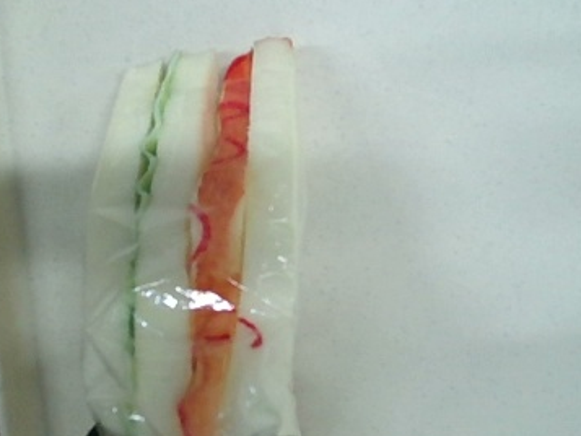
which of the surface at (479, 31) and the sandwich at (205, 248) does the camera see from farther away the surface at (479, 31)
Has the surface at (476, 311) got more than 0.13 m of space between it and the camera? yes
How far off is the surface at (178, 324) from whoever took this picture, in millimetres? 136 mm
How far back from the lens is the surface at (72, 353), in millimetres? 202 mm
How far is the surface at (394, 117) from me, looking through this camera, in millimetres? 189 mm
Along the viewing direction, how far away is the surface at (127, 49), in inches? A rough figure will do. 7 in
